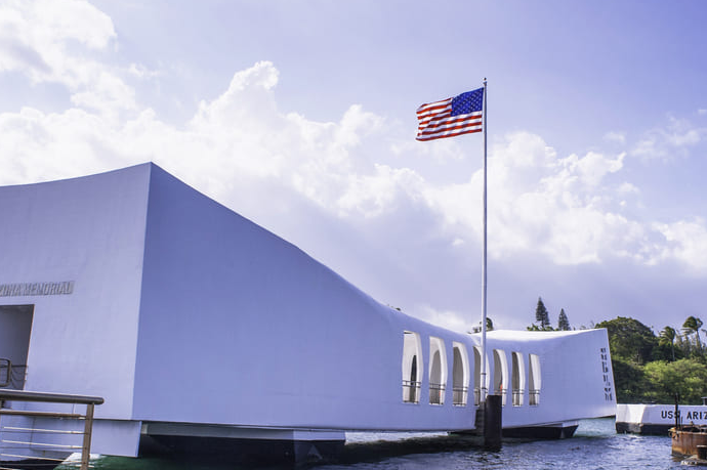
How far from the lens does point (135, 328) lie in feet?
43.8

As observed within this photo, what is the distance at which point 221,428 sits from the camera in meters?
16.1

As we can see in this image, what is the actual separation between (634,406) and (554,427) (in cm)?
706

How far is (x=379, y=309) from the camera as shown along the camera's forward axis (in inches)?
820

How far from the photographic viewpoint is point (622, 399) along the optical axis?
6544 centimetres

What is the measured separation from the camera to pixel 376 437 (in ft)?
95.7

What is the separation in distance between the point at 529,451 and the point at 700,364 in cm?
4758

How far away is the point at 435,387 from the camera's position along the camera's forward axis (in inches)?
1003

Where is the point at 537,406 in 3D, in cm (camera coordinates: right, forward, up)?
(847, 3149, -791)

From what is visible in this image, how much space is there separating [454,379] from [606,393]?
43.9 feet

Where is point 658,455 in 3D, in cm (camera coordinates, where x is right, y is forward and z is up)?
(1112, 2434, -805)

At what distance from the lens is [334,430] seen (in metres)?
18.4

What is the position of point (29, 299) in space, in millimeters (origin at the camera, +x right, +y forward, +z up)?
(-6330, 14816, -1342)

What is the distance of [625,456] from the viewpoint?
76.9ft

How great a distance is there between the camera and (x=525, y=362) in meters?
31.6

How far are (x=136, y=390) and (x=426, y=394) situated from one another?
12.3m
